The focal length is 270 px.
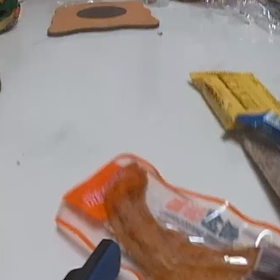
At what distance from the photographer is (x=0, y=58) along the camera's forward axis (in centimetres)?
33.7

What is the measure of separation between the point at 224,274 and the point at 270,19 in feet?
1.887

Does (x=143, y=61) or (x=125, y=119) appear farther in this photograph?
(x=143, y=61)

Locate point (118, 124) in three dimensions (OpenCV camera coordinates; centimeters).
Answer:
(-1.9, -1.3, 22.8)

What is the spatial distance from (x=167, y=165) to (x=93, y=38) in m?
0.266

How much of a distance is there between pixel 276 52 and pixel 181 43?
172 millimetres

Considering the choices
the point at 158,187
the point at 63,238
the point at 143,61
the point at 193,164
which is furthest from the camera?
the point at 143,61

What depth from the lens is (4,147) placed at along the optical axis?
207 millimetres

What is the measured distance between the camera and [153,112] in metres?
0.241

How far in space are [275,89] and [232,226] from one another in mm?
223

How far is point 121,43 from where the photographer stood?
0.361 metres

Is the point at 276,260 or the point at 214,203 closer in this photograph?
the point at 276,260

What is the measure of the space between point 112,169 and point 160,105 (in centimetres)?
9.6

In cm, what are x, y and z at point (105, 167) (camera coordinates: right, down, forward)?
(-2.5, 1.9, 18.7)

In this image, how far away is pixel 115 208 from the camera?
6.01 inches

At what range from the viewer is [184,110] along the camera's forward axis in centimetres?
24.6

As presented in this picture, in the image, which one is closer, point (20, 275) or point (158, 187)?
point (20, 275)

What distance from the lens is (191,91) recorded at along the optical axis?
272mm

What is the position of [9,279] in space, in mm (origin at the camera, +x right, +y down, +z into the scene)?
(-84, 76, 128)

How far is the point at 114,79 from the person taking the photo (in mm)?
284

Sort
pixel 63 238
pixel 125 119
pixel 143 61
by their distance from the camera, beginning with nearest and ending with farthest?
pixel 63 238
pixel 125 119
pixel 143 61

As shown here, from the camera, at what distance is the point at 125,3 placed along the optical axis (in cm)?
52.0

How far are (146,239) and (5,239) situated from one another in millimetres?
94
